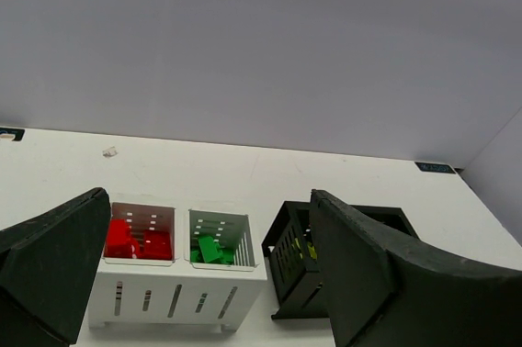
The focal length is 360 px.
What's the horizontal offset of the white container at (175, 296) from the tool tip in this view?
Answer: left: 1.8 inches
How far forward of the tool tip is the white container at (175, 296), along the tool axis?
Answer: about 2.0 inches
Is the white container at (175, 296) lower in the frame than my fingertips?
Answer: yes
